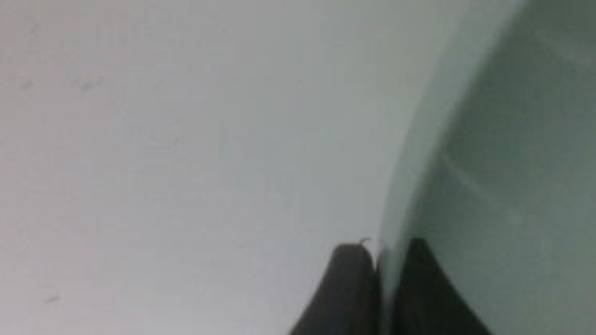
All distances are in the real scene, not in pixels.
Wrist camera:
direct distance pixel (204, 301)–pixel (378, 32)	8.7 centimeters.
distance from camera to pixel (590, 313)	14.3 centimeters.
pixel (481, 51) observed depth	13.9 centimeters.
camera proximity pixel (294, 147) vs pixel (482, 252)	Pixel (482, 252).
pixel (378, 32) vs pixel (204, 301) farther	Pixel (204, 301).
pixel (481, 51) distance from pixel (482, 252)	4.0 centimeters.
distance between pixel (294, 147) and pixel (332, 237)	2.9 centimeters.
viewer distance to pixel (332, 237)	19.4 centimeters.
